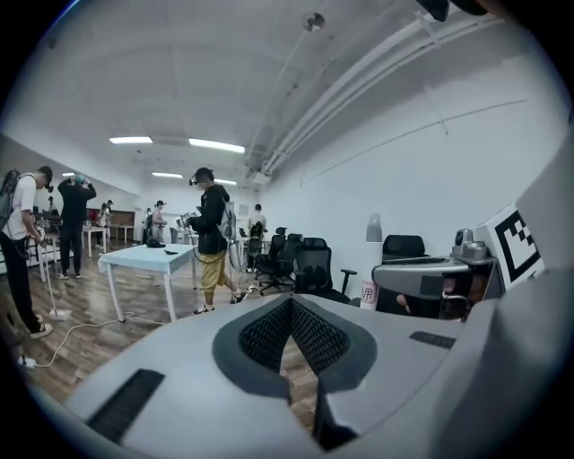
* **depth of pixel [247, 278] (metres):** 2.8
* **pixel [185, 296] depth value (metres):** 1.6
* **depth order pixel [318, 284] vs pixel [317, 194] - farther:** pixel [317, 194]
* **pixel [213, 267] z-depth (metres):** 1.3
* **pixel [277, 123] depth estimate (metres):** 2.7
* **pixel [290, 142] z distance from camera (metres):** 2.5
